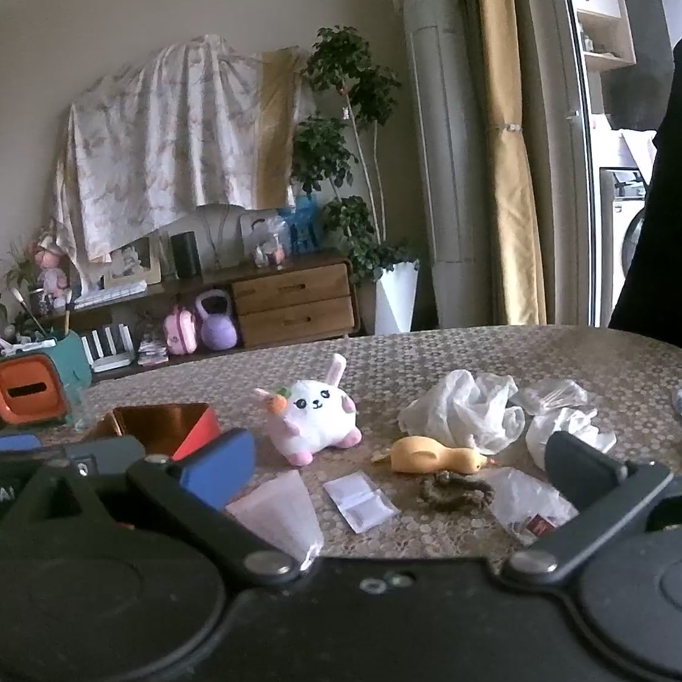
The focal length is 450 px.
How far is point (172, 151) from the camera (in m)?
1.78
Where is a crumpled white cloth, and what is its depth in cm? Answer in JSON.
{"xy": [461, 409], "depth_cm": 53.3}
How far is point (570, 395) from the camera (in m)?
0.57
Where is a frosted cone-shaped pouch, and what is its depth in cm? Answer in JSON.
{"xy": [280, 512], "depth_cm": 40.8}
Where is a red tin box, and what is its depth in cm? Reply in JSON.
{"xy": [171, 427], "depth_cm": 57.3}
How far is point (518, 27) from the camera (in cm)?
152.5
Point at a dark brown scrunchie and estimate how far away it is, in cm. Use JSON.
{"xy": [455, 491], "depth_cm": 43.6}
